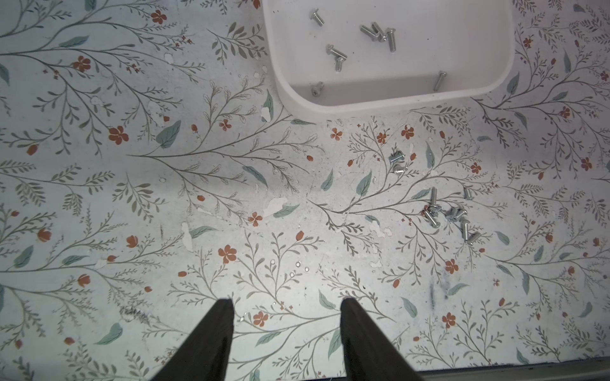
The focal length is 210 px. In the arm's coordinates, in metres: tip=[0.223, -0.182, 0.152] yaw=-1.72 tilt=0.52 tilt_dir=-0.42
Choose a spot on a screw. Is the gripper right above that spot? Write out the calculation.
Screw: pixel (314, 16)
Going straight down, the gripper lands at: (272, 240)
Gap right in the picture ≈ 0.049 m
Gap up in the picture ≈ 0.241 m
Picture right, in the arm's axes = (cos(yaw), sin(yaw)) = (cos(-1.72), sin(-1.72)) = (-0.149, -0.989)
Picture up, in the arm's axes = (-sin(yaw), cos(yaw)) = (0.989, -0.149)
Move = gap right × picture right + gap up × picture up = 0.049 × (-0.149, -0.989) + 0.241 × (0.989, -0.149) = (0.231, -0.084) m
Goal = tip + move = (0.223, -0.182) + (0.231, -0.084) = (0.454, -0.266) m
Distance to move = √(0.231² + (-0.084)²) = 0.246 m
Lined up (within 0.02 m)? 0.246 ≥ 0.02, so no
